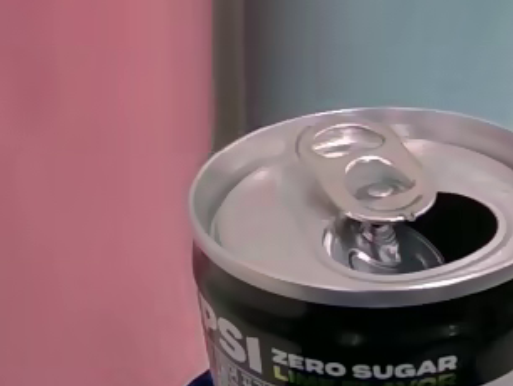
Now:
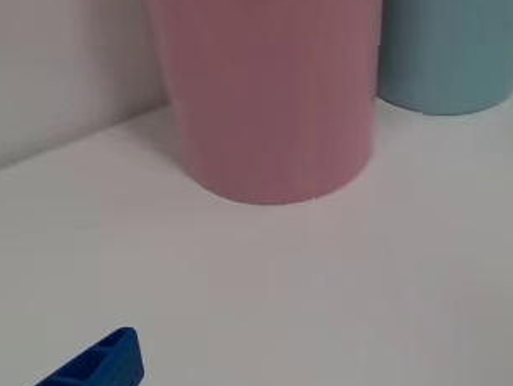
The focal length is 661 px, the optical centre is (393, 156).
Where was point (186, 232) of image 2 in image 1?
out of view
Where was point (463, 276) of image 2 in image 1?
out of view
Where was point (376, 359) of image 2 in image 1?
out of view
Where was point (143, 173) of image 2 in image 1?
out of view
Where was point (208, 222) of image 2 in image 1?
out of view
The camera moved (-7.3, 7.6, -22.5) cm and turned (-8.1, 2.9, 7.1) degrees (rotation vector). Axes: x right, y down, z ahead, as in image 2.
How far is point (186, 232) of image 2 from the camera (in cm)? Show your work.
Same point in image 1: out of view, so can't triangulate
Depth ≈ 44.4 cm
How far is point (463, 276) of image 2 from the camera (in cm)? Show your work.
Same point in image 1: out of view, so can't triangulate
Depth ≈ 42.0 cm
